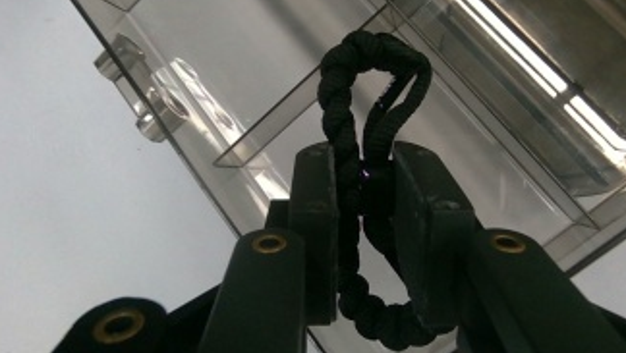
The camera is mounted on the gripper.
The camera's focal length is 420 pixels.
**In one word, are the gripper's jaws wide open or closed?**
Closed

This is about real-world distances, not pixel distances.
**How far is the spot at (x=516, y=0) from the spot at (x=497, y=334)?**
They're about 165 millimeters apart.

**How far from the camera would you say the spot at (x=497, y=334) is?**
Close to 64 millimeters.

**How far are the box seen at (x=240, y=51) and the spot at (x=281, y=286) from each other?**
Around 166 millimeters.

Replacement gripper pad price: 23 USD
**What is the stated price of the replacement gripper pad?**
23 USD

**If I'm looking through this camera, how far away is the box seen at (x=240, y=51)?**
207 millimeters from the camera.

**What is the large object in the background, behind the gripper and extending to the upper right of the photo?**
It is a clear plastic container with straight edges.

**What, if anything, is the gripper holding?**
The gripper is holding a black braided cord loop that resembles a bracelet.

